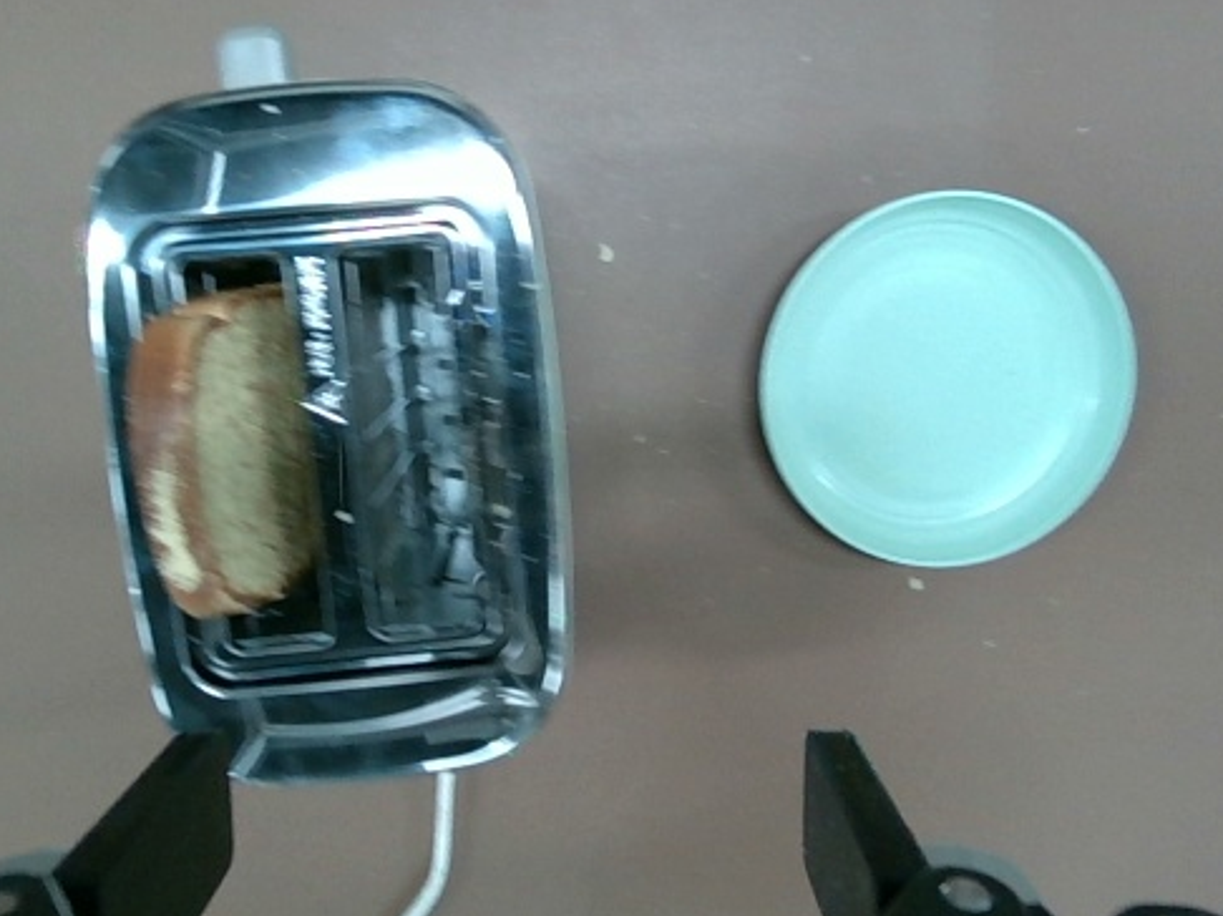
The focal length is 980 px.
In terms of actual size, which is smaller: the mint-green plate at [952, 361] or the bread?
the bread
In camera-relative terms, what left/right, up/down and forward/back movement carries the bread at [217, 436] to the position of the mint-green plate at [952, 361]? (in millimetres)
315 millimetres to the right / 29 millimetres up / 216 millimetres forward
